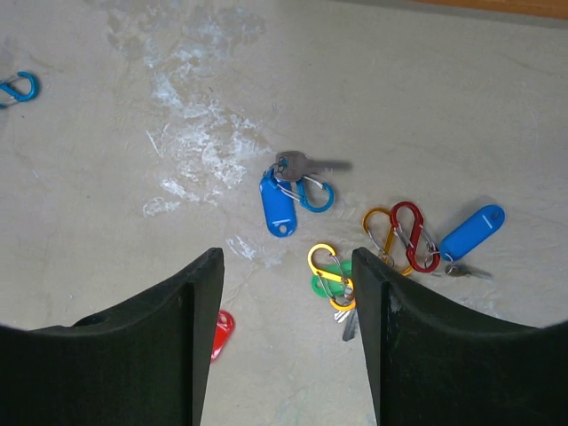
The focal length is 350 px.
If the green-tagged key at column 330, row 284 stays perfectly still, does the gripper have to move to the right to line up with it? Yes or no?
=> yes
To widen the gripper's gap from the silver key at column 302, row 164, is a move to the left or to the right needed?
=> left
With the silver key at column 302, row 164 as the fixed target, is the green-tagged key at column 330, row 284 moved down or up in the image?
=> up
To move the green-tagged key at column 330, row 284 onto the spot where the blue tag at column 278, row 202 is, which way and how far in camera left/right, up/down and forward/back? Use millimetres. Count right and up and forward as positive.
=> [-38, 60, 1]
